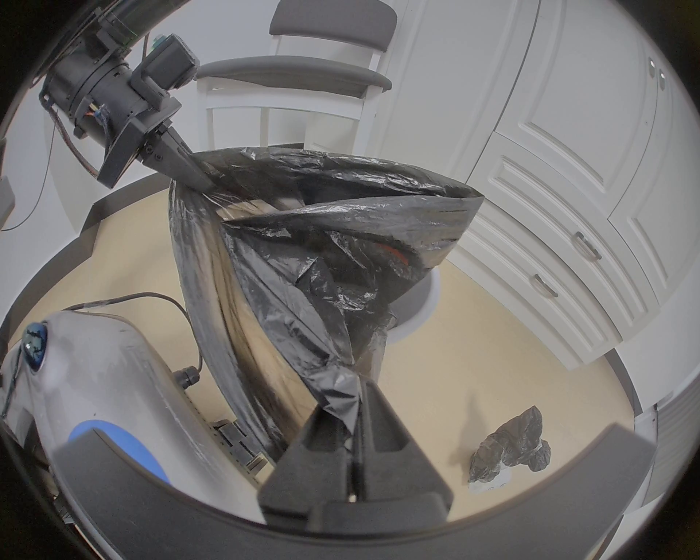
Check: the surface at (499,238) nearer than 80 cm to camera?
Yes

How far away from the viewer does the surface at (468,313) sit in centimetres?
51.2 cm

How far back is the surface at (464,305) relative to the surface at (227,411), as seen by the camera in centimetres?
28.2 cm

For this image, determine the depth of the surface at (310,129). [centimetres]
77.1 cm

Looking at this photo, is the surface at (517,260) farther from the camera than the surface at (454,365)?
Yes

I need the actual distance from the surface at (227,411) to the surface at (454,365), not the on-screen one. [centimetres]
48.2 cm

